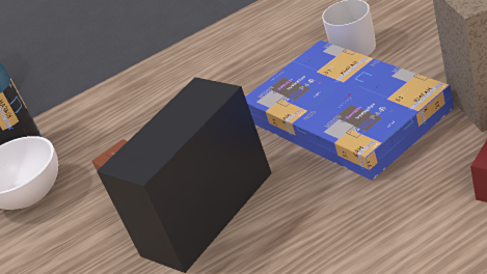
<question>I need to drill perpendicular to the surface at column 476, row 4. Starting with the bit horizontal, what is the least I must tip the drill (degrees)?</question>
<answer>90</answer>
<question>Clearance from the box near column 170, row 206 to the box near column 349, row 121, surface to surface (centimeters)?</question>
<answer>4</answer>
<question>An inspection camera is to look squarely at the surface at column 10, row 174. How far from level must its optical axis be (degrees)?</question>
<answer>42</answer>
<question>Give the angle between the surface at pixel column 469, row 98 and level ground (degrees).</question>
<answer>90</answer>
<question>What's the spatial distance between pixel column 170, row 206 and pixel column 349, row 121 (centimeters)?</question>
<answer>20</answer>
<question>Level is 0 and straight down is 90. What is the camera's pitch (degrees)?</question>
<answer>36</answer>
